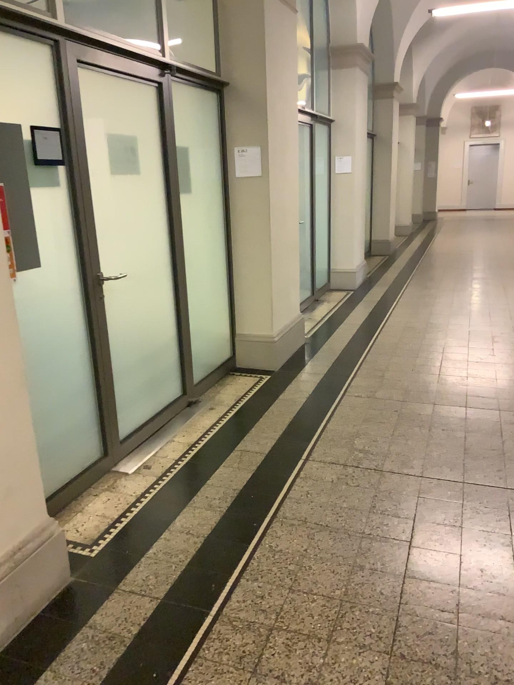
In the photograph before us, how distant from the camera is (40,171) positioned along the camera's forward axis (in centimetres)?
252

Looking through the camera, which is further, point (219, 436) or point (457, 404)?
point (457, 404)

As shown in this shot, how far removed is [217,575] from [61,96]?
7.15ft

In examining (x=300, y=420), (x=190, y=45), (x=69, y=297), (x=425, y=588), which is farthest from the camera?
(x=190, y=45)

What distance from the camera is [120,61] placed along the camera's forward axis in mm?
2984

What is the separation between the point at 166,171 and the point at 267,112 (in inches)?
43.2

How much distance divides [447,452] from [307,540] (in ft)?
3.70

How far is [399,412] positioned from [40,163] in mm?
2569

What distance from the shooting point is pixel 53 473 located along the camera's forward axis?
270 centimetres

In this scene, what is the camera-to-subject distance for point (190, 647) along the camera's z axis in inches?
74.8

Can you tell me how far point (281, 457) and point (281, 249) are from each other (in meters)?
1.95

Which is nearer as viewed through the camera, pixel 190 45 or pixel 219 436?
pixel 219 436

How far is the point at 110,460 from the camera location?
3.15 m

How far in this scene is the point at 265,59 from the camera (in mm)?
4102

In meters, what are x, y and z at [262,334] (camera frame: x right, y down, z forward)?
(0.05, 0.00, 4.62)

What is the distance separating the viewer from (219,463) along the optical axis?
124 inches

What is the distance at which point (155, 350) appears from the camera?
3.60m

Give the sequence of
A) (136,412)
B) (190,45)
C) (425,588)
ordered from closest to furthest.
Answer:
(425,588) → (136,412) → (190,45)

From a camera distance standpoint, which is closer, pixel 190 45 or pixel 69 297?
pixel 69 297

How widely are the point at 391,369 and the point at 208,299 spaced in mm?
1534

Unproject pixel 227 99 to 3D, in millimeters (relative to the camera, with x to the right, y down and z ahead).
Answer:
(-211, -1758, 4250)

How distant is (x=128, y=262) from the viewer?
324 centimetres

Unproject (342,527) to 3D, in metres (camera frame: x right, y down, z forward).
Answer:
(0.38, 0.85, 2.53)
